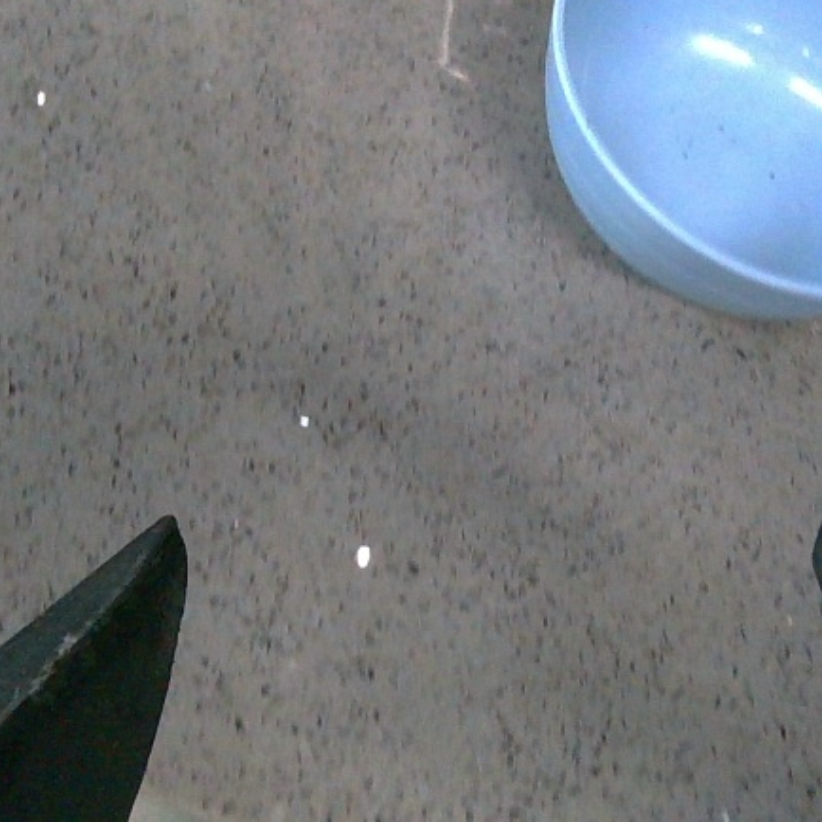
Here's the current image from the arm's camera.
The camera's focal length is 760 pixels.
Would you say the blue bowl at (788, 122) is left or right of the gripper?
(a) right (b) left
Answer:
a
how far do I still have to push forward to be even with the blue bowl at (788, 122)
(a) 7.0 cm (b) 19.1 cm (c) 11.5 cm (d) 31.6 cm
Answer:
b
